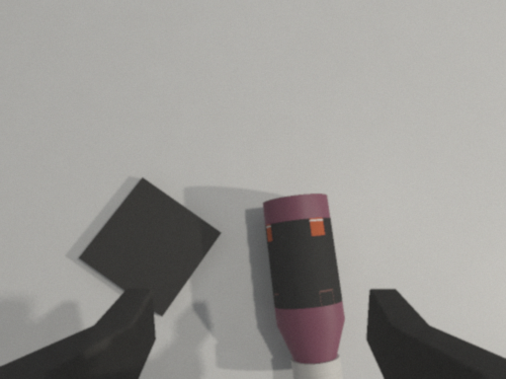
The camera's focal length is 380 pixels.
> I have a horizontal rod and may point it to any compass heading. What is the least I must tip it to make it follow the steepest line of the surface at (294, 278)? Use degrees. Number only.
32
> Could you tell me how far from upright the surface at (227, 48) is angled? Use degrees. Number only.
90
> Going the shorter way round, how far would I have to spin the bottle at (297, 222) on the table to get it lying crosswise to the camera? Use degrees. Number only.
84
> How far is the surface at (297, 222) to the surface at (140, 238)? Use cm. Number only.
10
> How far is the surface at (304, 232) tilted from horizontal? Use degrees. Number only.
5
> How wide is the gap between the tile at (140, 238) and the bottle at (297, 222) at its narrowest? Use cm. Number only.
3
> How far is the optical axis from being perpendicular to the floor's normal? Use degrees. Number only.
77
